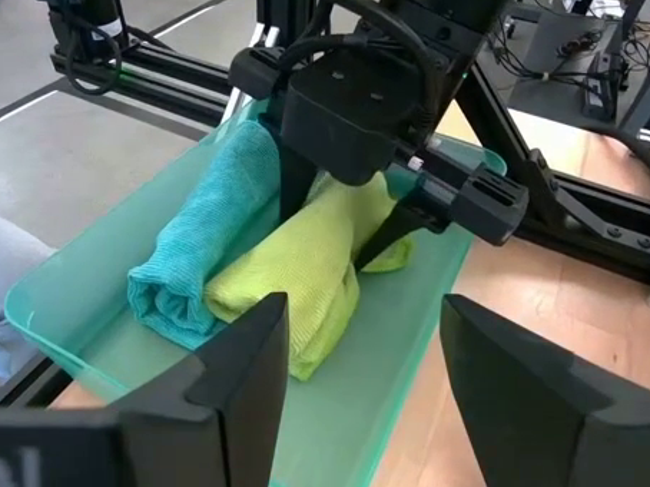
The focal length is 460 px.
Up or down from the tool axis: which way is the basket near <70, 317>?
down
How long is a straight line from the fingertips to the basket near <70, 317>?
20.0 cm
